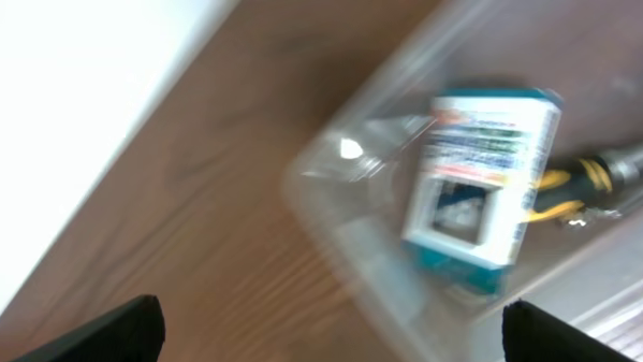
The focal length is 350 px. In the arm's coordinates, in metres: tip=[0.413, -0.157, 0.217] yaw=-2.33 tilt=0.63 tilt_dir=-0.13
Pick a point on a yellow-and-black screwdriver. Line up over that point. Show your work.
Yellow-and-black screwdriver: pixel (573, 187)
Going straight down, the gripper lands at: (430, 246)
Gap right in the image ~ 0.101 m
Gap up in the image ~ 0.046 m
Image right, in the arm's axes = (cos(yaw), sin(yaw)) = (cos(-2.33), sin(-2.33)) = (-0.688, -0.725)
Image up, in the arm's axes = (-sin(yaw), cos(yaw)) = (0.725, -0.688)
Move = gap right * image right + gap up * image up = 0.101 * (-0.688, -0.725) + 0.046 * (0.725, -0.688) = (-0.036, -0.105) m
Goal = tip + move = (0.413, -0.157) + (-0.036, -0.105) = (0.377, -0.262) m
Length of the move = sqrt((-0.036)**2 + (-0.105)**2) = 0.111 m
Lined up to begin with (within 0.02 m)? 0.111 >= 0.02, so no
